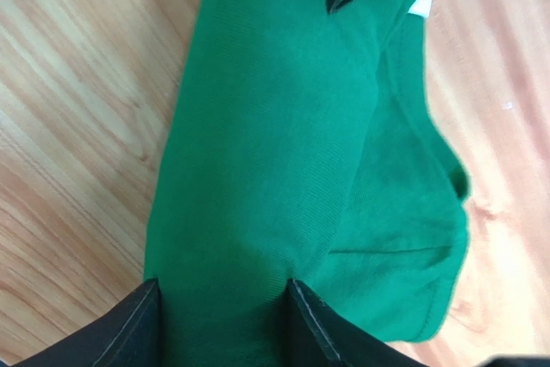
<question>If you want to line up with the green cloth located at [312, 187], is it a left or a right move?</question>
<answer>right</answer>
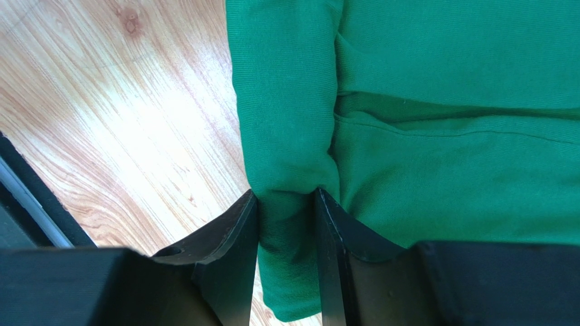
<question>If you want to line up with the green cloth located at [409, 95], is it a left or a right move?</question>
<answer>right</answer>
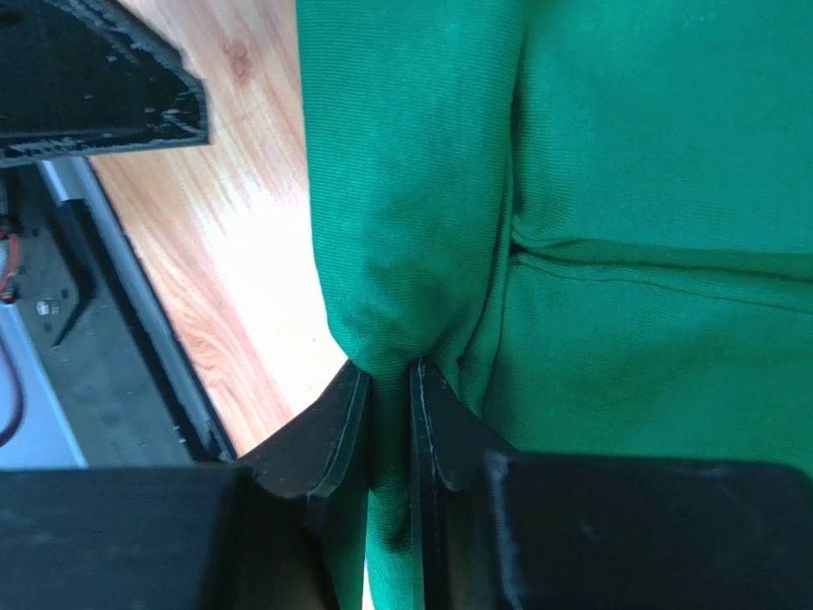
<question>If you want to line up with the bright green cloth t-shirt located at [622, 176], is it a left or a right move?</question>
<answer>right</answer>
